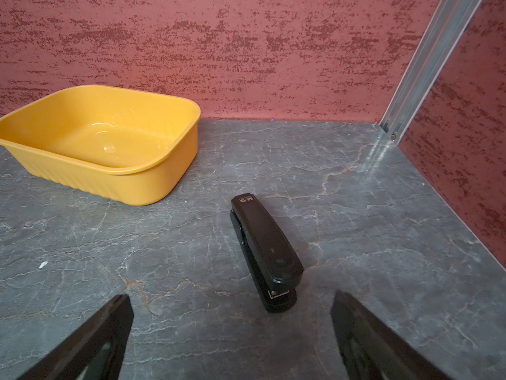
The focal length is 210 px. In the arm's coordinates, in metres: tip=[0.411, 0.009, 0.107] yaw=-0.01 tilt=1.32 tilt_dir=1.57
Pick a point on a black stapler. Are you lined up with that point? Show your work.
Black stapler: at (274, 264)
Spot straight below the gripper: (232, 363)
Error right in the picture: about 0.033 m
Error up in the picture: about 0.047 m
Picture right, in the arm's axes = (cos(yaw), sin(yaw)) = (cos(-0.01), sin(-0.01)) = (1.000, -0.010)
Picture up, in the arm's axes = (-sin(yaw), cos(yaw)) = (0.010, 1.000)
Move = error right * picture right + error up * picture up = 0.033 * (1.000, -0.010) + 0.047 * (0.010, 1.000) = (0.033, 0.047) m
Goal = tip + move = (0.411, 0.009) + (0.033, 0.047) = (0.444, 0.056) m
Length of the move = sqrt(0.033^2 + 0.047^2) = 0.057 m
Lined up (within 0.02 m)? 0.057 >= 0.02, so no
